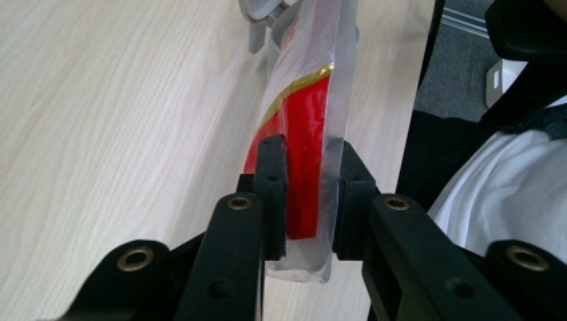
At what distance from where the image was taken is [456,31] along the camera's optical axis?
1.161 metres

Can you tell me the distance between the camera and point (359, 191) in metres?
0.085

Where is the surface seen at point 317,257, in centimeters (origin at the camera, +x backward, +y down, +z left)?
(-9.4, 3.2, -1.2)

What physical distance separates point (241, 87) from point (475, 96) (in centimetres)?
106.6

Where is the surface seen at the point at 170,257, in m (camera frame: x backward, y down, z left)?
(-0.063, 0.021, 0.024)

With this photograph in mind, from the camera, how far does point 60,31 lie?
361mm

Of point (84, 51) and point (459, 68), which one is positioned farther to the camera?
point (459, 68)

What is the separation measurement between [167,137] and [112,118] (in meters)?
0.068

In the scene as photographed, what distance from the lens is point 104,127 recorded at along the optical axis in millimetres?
329

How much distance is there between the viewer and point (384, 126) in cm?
35.3

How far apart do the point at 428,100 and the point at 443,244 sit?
1.136m

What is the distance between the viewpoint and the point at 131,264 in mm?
61

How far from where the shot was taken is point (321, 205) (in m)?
0.093

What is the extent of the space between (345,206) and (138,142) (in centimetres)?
30.4

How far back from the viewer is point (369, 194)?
8.5 centimetres

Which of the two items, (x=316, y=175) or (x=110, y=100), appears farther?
(x=110, y=100)

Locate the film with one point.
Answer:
[308,126]

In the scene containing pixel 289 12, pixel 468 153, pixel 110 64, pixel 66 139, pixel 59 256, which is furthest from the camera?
pixel 468 153
